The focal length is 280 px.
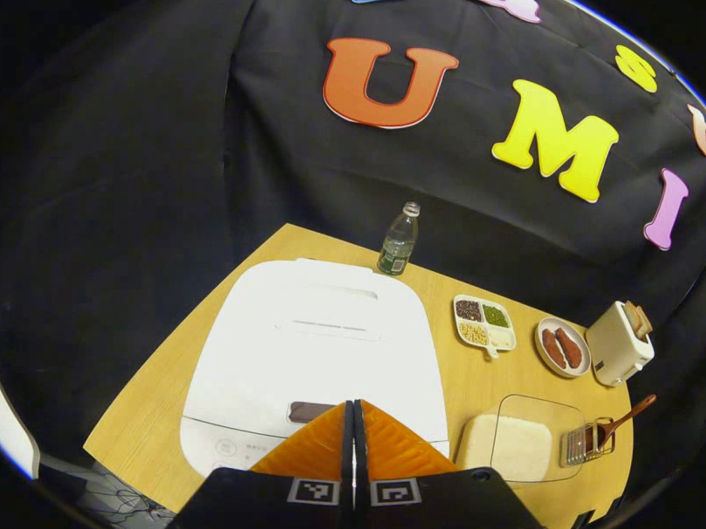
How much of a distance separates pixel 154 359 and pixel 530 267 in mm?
850

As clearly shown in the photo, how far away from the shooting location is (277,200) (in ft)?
2.236

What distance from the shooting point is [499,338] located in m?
0.462

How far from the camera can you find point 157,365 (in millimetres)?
313

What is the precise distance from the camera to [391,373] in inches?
8.05

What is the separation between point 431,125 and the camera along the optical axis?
1.739ft

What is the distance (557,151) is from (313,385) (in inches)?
28.36

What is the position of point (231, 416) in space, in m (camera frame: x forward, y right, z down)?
(0.145, -0.082, 0.111)

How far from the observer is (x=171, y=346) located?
0.350 meters

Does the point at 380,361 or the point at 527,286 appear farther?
the point at 527,286

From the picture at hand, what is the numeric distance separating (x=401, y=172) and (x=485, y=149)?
207 millimetres

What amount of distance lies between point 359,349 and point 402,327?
53mm

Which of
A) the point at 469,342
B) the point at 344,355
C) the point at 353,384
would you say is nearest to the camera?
the point at 353,384

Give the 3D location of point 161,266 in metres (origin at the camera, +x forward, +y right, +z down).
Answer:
(0.596, -0.493, -0.007)

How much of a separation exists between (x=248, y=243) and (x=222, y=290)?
0.332 meters

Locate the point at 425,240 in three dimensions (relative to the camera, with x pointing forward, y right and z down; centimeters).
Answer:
(66.6, 17.7, -6.8)

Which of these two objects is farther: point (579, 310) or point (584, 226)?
point (579, 310)

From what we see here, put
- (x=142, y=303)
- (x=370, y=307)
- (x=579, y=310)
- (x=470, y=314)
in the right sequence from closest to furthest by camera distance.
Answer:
(x=370, y=307) → (x=470, y=314) → (x=142, y=303) → (x=579, y=310)

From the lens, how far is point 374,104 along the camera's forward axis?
52.4 cm

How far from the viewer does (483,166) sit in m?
0.549

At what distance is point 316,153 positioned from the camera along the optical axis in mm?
597

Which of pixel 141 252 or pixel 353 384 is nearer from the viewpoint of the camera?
pixel 353 384

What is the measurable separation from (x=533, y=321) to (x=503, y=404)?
0.293 meters
